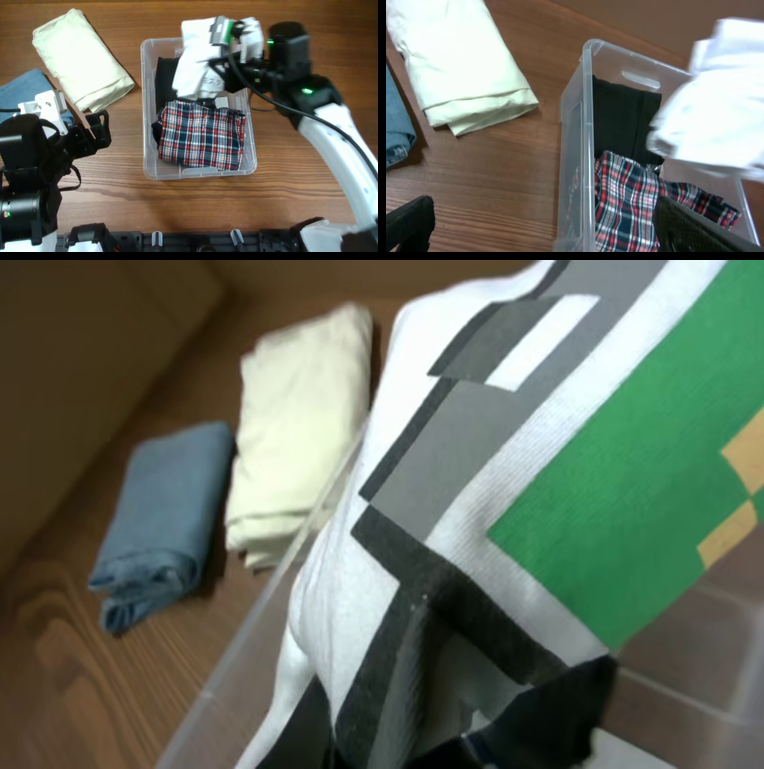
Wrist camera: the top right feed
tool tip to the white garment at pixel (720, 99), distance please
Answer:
It measures 11 in.
